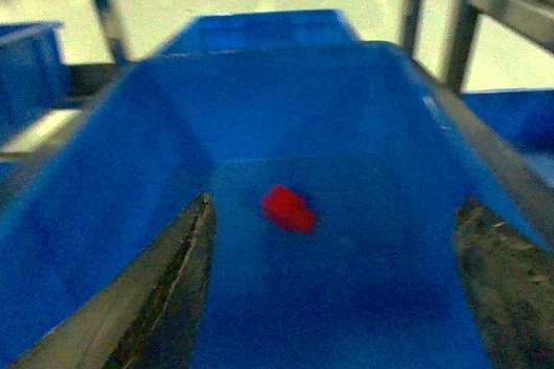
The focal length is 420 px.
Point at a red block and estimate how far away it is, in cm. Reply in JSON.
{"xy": [282, 206], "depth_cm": 47.6}
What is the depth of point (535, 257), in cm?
7.6
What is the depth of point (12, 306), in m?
0.257
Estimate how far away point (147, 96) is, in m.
0.515
